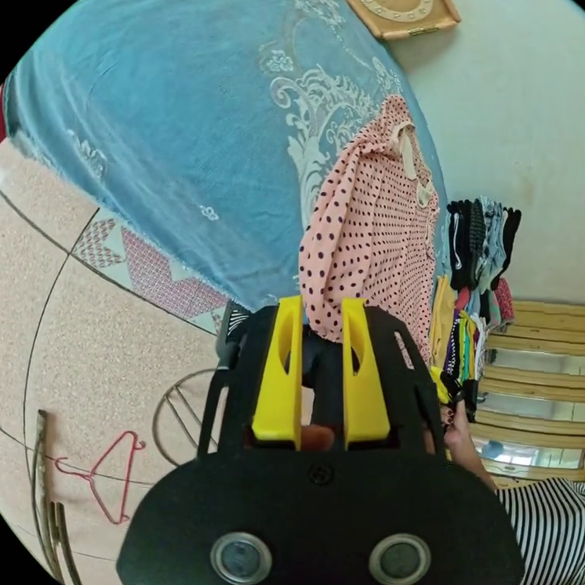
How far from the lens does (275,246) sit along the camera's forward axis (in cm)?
30.4

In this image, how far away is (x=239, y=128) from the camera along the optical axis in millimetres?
214

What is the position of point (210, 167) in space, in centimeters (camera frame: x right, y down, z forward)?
(-9.3, -13.8, 21.7)

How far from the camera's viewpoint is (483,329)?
1031mm

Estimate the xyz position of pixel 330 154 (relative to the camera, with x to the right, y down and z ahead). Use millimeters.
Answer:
(58, -235, 331)

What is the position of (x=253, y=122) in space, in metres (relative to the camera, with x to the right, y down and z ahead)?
(-0.052, -0.205, 0.223)

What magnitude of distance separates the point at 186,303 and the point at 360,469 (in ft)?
2.923

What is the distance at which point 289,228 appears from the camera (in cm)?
29.2

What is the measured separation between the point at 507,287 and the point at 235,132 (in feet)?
7.398

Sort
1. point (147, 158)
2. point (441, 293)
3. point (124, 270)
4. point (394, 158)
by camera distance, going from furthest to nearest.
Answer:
point (441, 293) → point (124, 270) → point (394, 158) → point (147, 158)

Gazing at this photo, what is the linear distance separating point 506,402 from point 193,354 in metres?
2.687

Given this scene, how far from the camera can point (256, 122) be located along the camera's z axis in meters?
0.226

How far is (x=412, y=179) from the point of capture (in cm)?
64.6

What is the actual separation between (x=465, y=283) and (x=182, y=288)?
1.620 m

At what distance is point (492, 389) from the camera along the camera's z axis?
4.815ft

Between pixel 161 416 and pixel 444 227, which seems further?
pixel 444 227

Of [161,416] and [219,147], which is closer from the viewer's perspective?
[219,147]

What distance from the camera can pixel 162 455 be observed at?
2.383 feet

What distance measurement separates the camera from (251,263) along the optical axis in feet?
1.177

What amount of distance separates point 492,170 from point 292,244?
1504mm

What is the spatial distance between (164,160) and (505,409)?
279.6 centimetres

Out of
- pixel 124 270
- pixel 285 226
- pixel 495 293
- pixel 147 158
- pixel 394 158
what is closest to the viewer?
pixel 147 158

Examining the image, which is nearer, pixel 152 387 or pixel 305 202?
pixel 305 202
